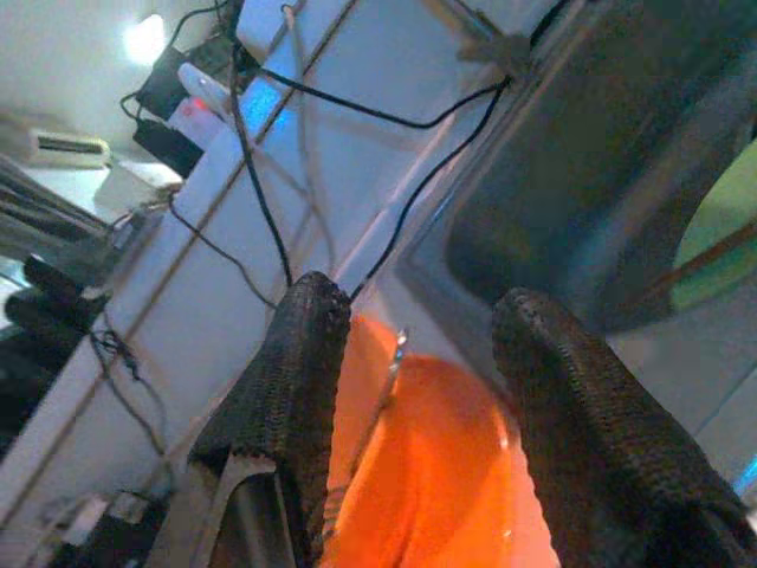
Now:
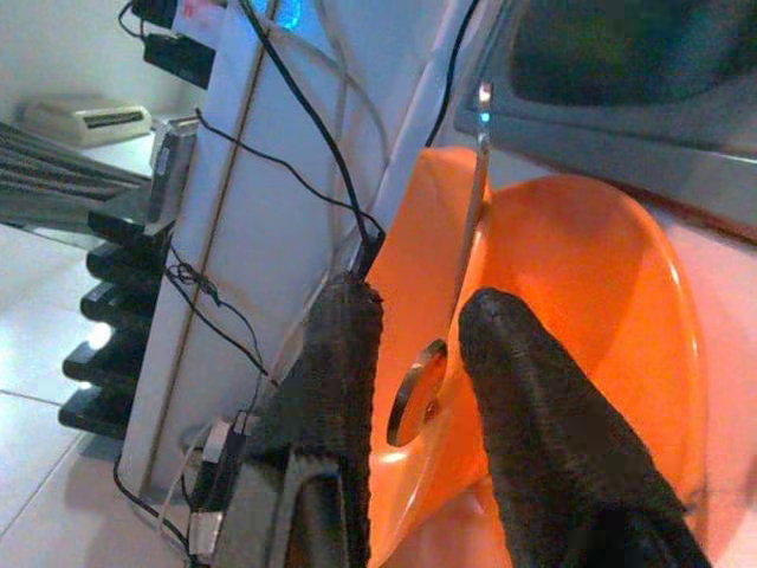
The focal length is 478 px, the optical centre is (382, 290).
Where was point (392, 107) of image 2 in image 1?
[345, 237]
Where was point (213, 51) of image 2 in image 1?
[201, 151]
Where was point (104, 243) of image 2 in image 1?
[32, 287]
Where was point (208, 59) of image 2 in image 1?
[194, 156]
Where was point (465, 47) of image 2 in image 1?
[416, 205]
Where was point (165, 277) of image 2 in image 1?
[87, 339]
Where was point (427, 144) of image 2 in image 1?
[368, 277]
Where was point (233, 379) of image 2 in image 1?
[125, 454]
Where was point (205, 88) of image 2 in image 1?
[184, 177]
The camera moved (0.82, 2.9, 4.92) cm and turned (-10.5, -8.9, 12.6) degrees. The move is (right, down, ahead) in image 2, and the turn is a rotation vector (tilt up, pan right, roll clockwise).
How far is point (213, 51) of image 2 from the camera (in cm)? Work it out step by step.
Same point in image 1: (201, 151)
Lens distortion: small
Without the rotation = (201, 151) rotated by (10.5, 8.9, -12.6) degrees = (237, 97)
Parallax in y = 97 − 51 = 46 px
Pixels from centre = 97 − 290 = -193 px
Depth = (focal length × move down − pixels from centre × move ahead) / parallax = (478 × 2.9 − (-193) × 4.92) / 46 = (1386.2 − (-949.56)) / 46 = 2335.76 / 46 = 50.8 cm
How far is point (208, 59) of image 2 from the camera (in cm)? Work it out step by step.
Same point in image 1: (194, 156)
Lens distortion: small
Without the rotation = (194, 156) rotated by (10.5, 8.9, -12.6) degrees = (232, 104)
Parallax in y = 104 − 59 = 45 px
Pixels from centre = 104 − 290 = -186 px
Depth = (focal length × move down − pixels from centre × move ahead) / parallax = (478 × 2.9 − (-186) × 4.92) / 45 = (1386.2 − (-915.12)) / 45 = 2301.32 / 45 = 51.1 cm
